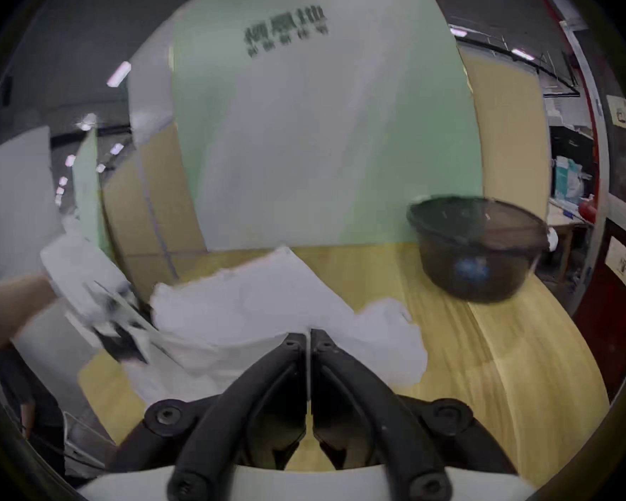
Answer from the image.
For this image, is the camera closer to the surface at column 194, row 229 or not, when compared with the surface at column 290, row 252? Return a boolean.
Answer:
False
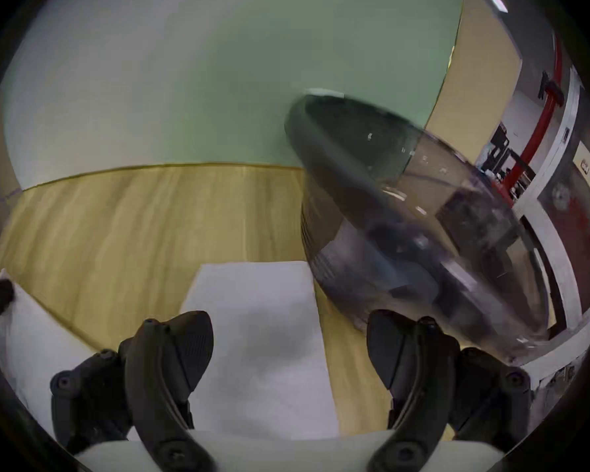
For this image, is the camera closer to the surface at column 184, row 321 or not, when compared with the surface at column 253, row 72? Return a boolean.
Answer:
True
